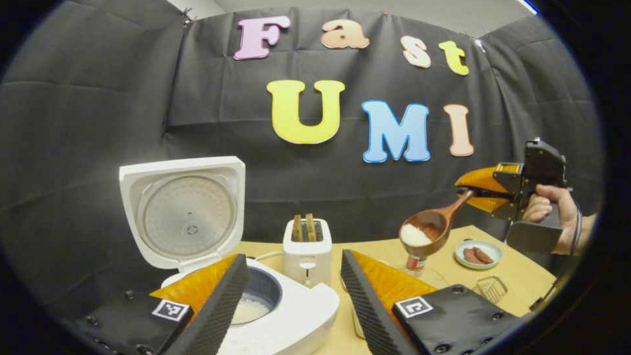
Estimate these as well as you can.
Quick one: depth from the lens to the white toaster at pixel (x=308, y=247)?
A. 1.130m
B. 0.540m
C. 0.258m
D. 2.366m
B.
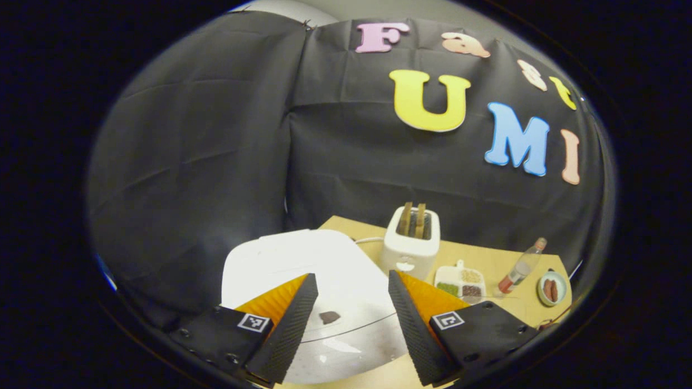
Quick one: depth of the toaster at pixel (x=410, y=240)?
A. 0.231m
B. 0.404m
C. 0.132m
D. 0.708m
B.
